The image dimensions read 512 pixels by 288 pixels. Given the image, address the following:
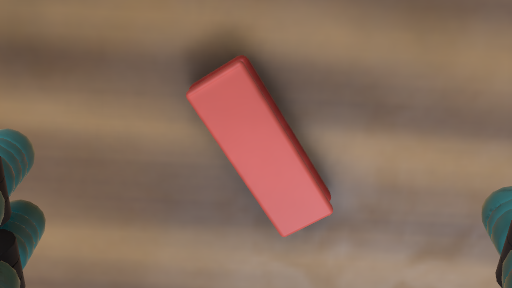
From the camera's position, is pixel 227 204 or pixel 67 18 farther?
pixel 227 204

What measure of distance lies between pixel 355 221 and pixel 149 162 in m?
0.09

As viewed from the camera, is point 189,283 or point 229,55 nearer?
point 229,55

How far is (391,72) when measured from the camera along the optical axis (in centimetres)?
16.0

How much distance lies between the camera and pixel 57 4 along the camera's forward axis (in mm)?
152

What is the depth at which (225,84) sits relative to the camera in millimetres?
146

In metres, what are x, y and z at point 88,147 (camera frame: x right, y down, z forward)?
(-0.068, 0.001, 0.172)

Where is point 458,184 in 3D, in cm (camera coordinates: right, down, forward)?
(8.5, 1.7, 17.7)

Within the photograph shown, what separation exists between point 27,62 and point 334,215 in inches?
5.41

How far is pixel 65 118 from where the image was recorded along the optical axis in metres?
0.17

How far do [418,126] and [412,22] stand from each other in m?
0.04

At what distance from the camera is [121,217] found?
0.18 m

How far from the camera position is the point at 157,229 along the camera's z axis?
186 mm

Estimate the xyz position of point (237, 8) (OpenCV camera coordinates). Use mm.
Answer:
(-7, -49, 152)

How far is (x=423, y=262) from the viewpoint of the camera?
191 mm

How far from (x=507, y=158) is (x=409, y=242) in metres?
0.05

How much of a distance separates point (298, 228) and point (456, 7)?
10.0 centimetres

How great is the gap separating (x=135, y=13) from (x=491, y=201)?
133 millimetres

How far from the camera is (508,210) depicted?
115mm

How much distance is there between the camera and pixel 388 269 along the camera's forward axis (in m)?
0.19
